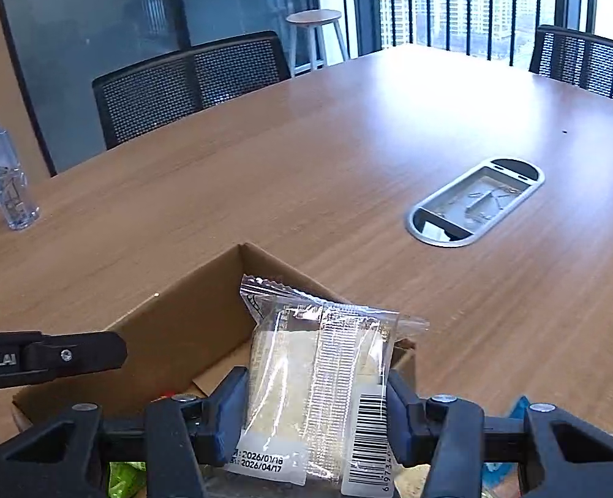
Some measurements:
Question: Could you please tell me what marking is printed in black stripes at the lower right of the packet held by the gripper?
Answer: It is a barcode made of black bars on a white background.

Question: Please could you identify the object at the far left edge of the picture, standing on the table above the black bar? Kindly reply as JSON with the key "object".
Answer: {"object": "clear bottle"}

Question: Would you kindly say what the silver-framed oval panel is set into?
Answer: The silver-framed oval panel is set into the wooden tabletop.

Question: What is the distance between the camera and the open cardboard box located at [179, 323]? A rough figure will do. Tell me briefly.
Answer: Depth: 12 in.

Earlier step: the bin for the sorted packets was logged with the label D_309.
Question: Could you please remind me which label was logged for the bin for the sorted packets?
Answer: The label was D_309.

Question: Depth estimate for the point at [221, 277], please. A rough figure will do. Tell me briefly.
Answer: 13 in from the camera.

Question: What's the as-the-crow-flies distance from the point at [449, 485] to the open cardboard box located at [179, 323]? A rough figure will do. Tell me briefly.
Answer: Somewhere around 11 in.

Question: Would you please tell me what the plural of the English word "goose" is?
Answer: The plural of "goose" is "geese".

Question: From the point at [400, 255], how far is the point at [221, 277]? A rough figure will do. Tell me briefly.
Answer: Best guess: 8 in.

